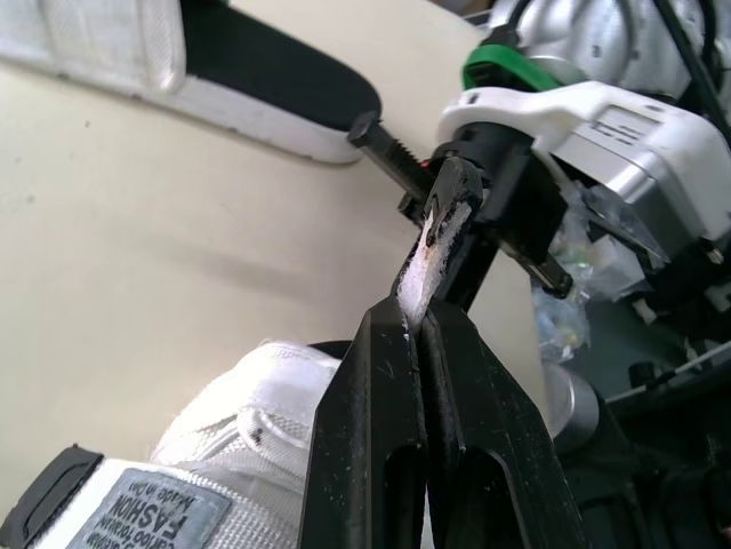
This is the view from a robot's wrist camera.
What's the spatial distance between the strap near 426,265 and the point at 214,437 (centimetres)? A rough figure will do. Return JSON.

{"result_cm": 7}

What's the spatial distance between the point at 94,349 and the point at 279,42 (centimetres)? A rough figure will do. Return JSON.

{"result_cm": 19}

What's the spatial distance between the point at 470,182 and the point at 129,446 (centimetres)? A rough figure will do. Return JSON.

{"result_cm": 12}

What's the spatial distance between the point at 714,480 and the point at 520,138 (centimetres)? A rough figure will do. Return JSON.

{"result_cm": 30}

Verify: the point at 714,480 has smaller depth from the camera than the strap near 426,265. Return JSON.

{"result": false}

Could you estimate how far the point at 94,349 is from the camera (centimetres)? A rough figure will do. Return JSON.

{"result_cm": 14}

